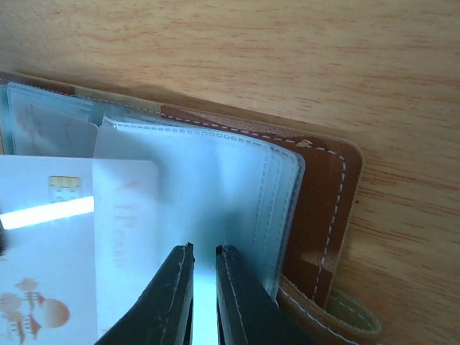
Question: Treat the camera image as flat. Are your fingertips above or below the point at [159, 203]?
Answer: below

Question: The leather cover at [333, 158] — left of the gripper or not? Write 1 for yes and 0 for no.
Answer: 0

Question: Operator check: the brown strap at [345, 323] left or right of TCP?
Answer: right

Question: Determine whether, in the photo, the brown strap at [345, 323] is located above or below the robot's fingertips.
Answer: below

